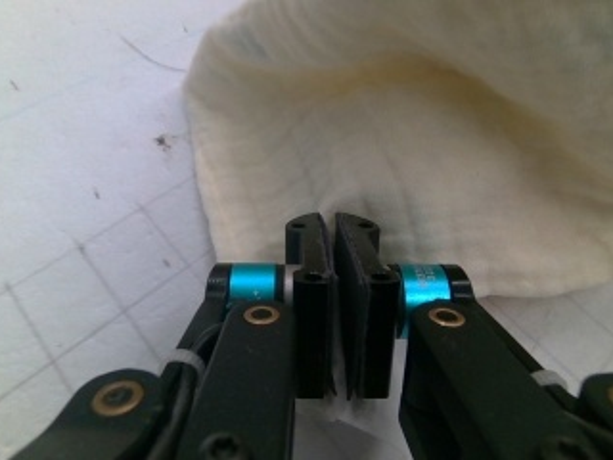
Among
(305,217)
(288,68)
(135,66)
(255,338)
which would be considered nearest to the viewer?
(255,338)

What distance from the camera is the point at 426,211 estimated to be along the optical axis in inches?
4.47

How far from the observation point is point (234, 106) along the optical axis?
0.431ft

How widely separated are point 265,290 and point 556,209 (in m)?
0.09

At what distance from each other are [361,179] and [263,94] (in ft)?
0.14

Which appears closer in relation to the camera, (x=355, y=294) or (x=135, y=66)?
(x=355, y=294)

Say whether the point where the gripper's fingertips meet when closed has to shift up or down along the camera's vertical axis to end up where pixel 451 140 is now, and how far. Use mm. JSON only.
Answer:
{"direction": "up", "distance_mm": 33}

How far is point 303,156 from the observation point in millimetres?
123

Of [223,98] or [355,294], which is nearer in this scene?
[355,294]

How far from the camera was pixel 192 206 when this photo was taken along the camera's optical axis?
124 millimetres

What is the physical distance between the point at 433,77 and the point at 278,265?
0.289 ft

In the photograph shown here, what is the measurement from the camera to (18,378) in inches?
3.75

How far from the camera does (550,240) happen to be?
114 millimetres

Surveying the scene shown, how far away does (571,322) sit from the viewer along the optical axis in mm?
122

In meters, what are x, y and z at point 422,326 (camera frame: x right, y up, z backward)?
(0.019, -0.016, -0.070)

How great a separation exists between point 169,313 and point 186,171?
0.05 m

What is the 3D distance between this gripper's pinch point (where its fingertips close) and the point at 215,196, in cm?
3.5

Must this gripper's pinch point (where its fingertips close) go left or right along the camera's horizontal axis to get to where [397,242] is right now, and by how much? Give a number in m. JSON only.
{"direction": "right", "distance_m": 0.019}

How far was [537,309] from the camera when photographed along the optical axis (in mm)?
108

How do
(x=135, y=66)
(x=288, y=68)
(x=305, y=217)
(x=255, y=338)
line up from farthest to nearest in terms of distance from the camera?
(x=135, y=66) → (x=288, y=68) → (x=305, y=217) → (x=255, y=338)

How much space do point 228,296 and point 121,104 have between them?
9.5 centimetres

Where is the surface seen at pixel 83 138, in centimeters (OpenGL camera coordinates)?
(-7.3, 3.0, -13.1)

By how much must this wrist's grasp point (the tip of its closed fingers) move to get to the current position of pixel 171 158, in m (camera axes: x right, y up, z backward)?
(-0.048, 0.031, -0.018)

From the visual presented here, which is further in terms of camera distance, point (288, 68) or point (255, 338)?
point (288, 68)

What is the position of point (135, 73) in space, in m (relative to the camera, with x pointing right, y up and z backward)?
(-0.063, 0.057, -0.148)

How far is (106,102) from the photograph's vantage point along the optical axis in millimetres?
140

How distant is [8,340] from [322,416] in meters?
0.08
